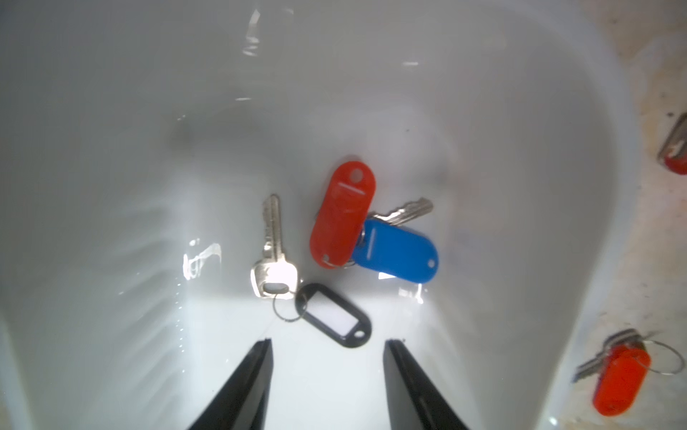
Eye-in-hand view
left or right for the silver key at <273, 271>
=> Aligning the TCP with the silver key at <273, 271> requires a shift to the left.
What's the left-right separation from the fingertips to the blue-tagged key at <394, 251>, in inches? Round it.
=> The sideways correction needed to align the end effector with the blue-tagged key at <394, 251> is 1 in right.
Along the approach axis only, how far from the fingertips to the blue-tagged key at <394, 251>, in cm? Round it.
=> The axial distance from the jaws to the blue-tagged key at <394, 251> is 3 cm.
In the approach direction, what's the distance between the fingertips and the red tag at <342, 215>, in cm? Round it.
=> Measured along the approach axis, the fingertips are short of the red tag at <342, 215> by 3 cm.
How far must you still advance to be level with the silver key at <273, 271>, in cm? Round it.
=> Measured along the approach axis, the fingertips are short of the silver key at <273, 271> by 4 cm.
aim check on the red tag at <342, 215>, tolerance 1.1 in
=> no
